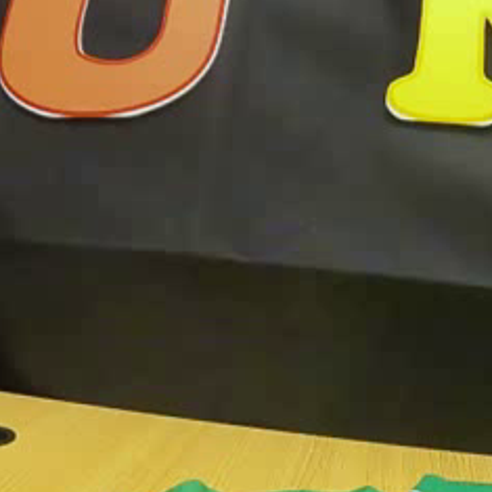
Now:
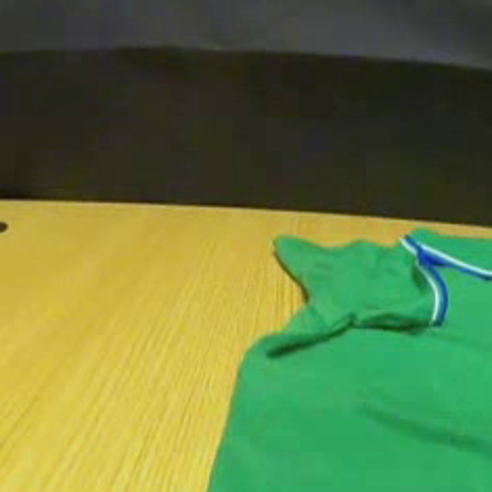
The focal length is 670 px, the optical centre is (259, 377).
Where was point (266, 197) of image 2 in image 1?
[286, 420]
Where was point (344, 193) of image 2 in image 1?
[363, 419]
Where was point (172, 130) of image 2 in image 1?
[191, 342]
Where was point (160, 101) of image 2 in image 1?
[180, 310]
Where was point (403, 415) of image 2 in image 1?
out of view
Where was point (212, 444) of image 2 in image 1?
out of view
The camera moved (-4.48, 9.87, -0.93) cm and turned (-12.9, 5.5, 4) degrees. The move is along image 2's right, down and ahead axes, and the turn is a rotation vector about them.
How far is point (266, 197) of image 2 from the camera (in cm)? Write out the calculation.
In image 1: (286, 420)
Lens distortion: too large to triangulate
Depth ≈ 61.1 cm
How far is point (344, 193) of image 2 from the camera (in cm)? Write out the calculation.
In image 1: (363, 419)
Lens distortion: too large to triangulate
Depth ≈ 60.0 cm
